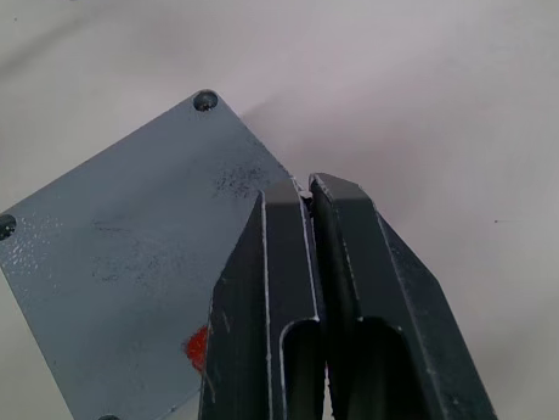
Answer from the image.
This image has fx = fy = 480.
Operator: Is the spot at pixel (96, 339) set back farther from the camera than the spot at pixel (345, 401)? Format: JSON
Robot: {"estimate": true}
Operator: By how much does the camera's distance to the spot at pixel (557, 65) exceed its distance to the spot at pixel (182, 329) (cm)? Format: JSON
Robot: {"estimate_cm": 9.2}
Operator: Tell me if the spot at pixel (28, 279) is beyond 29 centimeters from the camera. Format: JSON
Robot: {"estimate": false}
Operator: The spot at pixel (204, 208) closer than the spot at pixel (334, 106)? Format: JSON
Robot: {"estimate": true}
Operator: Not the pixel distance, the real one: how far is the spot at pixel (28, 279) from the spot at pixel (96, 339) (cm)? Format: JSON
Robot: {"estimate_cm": 2.7}
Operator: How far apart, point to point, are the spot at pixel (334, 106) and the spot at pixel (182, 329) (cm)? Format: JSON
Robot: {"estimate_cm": 12.5}
